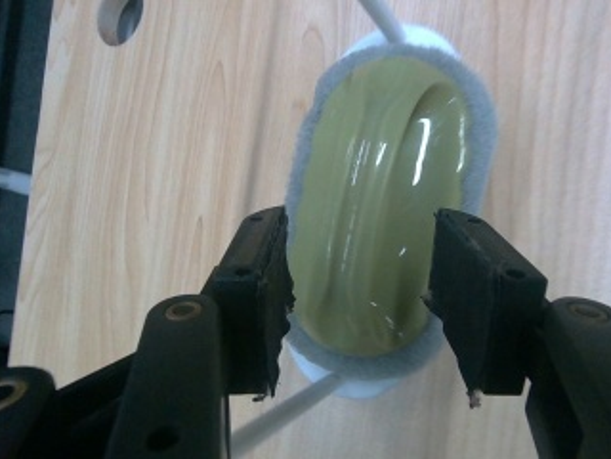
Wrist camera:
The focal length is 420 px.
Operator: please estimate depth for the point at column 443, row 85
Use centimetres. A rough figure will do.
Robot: It's about 14 centimetres away.
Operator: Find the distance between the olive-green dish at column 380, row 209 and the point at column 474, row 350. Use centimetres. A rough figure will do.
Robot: Somewhere around 7 centimetres.
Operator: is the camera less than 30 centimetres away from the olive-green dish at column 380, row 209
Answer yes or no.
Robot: Yes
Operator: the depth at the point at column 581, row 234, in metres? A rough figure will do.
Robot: Somewhere near 0.17 metres.
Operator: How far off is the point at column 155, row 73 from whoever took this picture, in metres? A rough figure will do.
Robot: It's 0.29 metres away.
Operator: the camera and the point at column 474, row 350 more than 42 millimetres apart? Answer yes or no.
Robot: Yes
